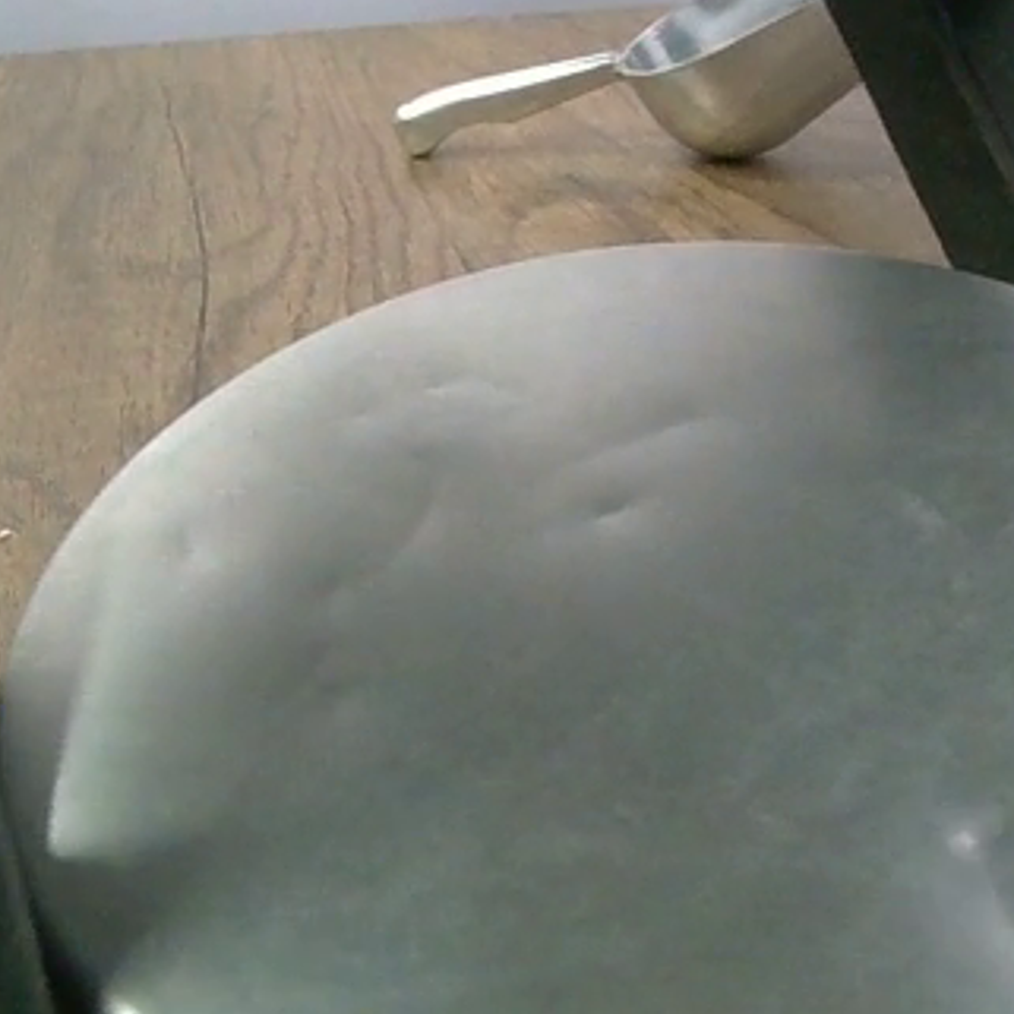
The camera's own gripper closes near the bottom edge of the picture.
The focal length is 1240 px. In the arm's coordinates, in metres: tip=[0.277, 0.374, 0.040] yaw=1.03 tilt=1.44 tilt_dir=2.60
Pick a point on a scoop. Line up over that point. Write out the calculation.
Scoop: pixel (740, 67)
Spot straight below the gripper: (702, 972)
Error right in the image ≈ 0.010 m
Error up in the image ≈ 0.273 m
Image right, in the arm's axes = (cos(yaw), sin(yaw)) = (cos(1.03), sin(1.03)) = (0.515, 0.857)
Image up, in the arm's axes = (-sin(yaw), cos(yaw)) = (-0.857, 0.515)
Move = error right × image right + error up × image up = 0.010 × (0.515, 0.857) + 0.273 × (-0.857, 0.515) = (-0.229, 0.149) m
Target = tip + move = (0.277, 0.374) + (-0.229, 0.149) = (0.048, 0.523) m
Length of the move = √((-0.229)² + 0.149²) = 0.273 m
Already lined up (within 0.02 m)? 0.273 ≥ 0.02, so no
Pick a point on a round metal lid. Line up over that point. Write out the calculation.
Round metal lid: pixel (734, 740)
Spot straight below the gripper: (702, 972)
Error right in the image ≈ 0.001 m
Error up in the image ≈ -0.015 m, after correcting for the viewing angle (in raw pixels, the point is above the landing spot)
Image right, in the arm's axes = (cos(yaw), sin(yaw)) = (cos(1.03), sin(1.03)) = (0.515, 0.857)
Image up, in the arm's axes = (-sin(yaw), cos(yaw)) = (-0.857, 0.515)
Move = error right × image right + error up × image up = 0.001 × (0.515, 0.857) + (-0.015) × (-0.857, 0.515) = (0.013, -0.007) m
Target = tip + move = (0.277, 0.374) + (0.013, -0.007) = (0.290, 0.367) m
Length of the move = √(0.013² + (-0.007)²) = 0.015 m
Already lined up (within 0.02 m)? 0.015 < 0.02, so yes
